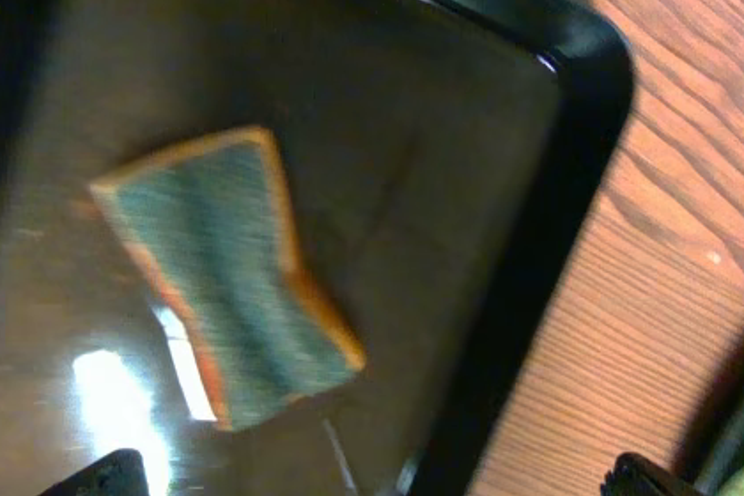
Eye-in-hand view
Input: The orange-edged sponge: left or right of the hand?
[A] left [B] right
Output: [A]
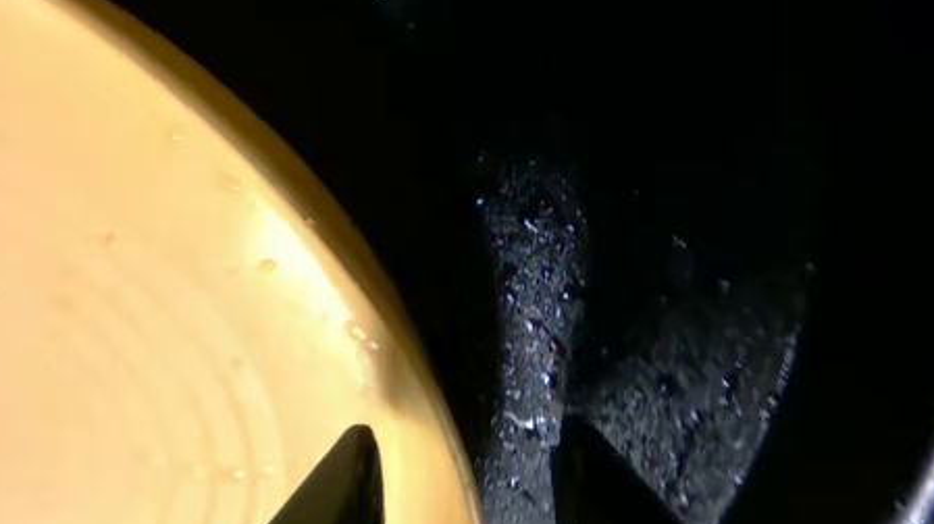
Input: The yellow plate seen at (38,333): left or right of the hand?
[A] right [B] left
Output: [B]
